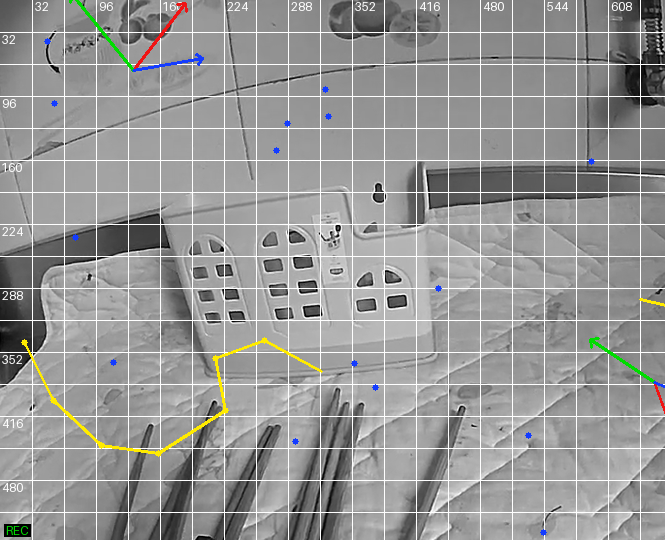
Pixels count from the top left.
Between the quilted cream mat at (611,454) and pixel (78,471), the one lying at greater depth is pixel (78,471).
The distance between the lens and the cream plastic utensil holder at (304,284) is 37 cm.
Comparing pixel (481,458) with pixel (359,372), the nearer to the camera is pixel (481,458).
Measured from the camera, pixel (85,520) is 29 cm away.
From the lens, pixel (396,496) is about 27 cm away.
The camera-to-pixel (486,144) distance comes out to 47 cm.
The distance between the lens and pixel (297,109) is 50 cm.
